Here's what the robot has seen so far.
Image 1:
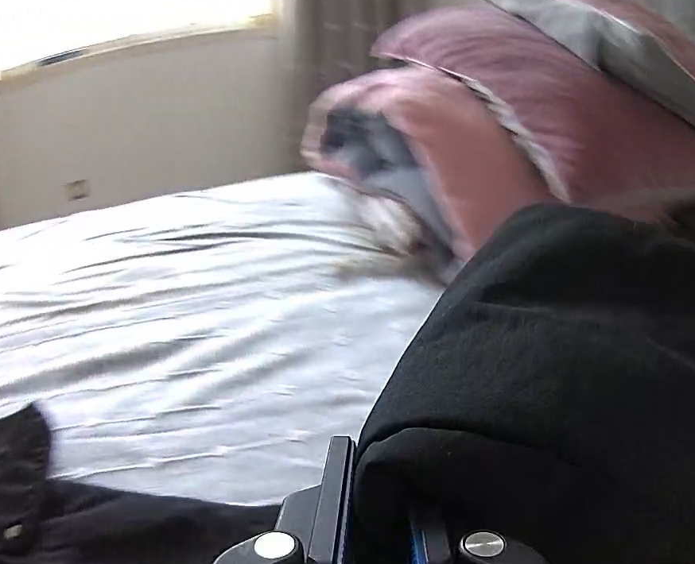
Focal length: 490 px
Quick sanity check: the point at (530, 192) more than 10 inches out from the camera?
Yep.

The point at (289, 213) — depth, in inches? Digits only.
39.0

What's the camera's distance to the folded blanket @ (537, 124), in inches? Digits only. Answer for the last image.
21.9

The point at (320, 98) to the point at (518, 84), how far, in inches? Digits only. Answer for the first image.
61.1

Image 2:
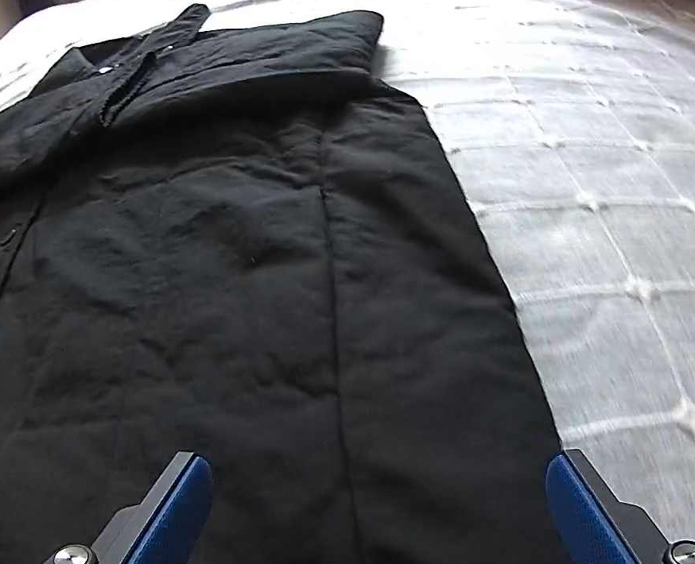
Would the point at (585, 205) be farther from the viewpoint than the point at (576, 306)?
Yep.

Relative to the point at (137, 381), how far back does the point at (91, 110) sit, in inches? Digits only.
5.8

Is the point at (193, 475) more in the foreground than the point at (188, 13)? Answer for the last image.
Yep.

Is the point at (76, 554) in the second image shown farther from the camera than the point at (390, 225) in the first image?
Nope.

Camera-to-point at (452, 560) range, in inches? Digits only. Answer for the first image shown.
2.8

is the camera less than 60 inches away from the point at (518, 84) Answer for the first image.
Yep.

